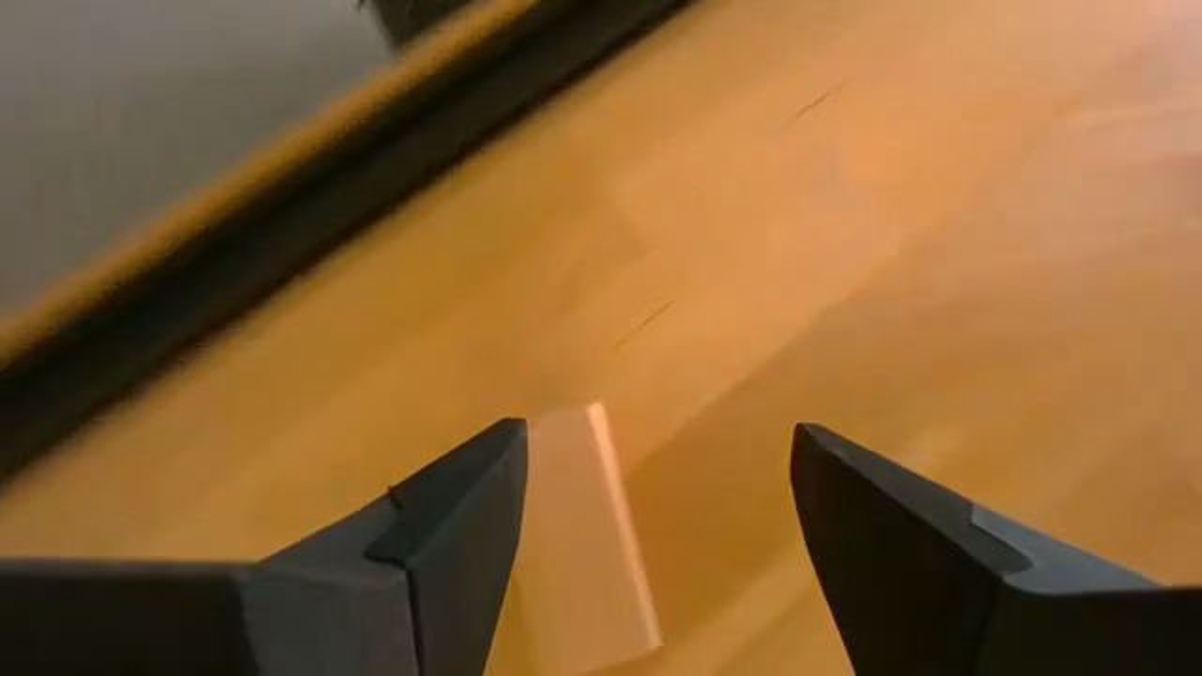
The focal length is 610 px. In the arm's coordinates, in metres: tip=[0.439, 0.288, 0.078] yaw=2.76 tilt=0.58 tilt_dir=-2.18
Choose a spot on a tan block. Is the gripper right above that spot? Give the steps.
Tan block: at (571, 536)
Spot straight below the gripper: (610, 459)
Gap right in the picture ≈ -0.011 m
Gap up in the picture ≈ -0.022 m
Picture right, in the arm's axes = (cos(yaw), sin(yaw)) = (cos(2.76), sin(2.76)) = (-0.928, 0.372)
Picture up, in the arm's axes = (-sin(yaw), cos(yaw)) = (-0.372, -0.928)
Move = gap right × picture right + gap up × picture up = -0.011 × (-0.928, 0.372) + (-0.022) × (-0.372, -0.928) = (0.018, 0.016) m
Target = tip + move = (0.439, 0.288) + (0.018, 0.016) = (0.457, 0.304) m
Distance to move = √(0.018² + 0.016²) = 0.024 m
Lined up (within 0.02 m)? 0.024 ≥ 0.02, so no
